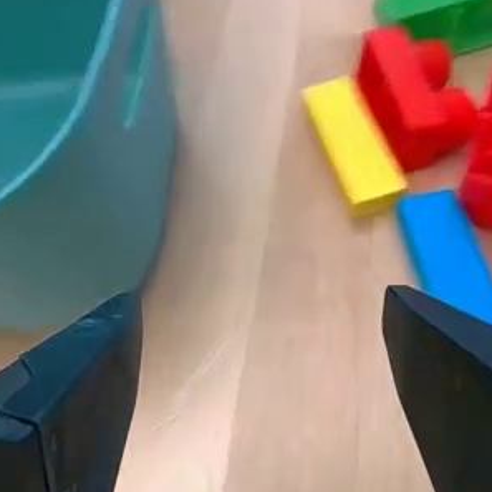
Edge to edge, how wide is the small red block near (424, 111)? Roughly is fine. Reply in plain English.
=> Close to 40 millimetres.
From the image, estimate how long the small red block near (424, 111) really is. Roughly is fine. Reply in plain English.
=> around 66 millimetres
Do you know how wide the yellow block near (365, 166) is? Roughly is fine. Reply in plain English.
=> Somewhere near 26 millimetres.
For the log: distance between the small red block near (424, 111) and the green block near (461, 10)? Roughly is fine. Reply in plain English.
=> They're about 71 millimetres apart.
